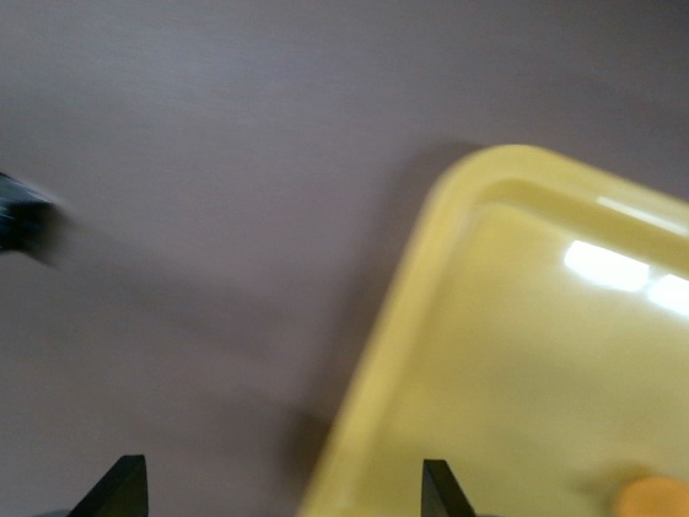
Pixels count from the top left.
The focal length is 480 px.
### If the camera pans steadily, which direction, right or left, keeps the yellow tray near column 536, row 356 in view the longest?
right

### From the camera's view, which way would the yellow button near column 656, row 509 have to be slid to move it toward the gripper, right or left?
left

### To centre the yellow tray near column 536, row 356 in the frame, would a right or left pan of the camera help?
right

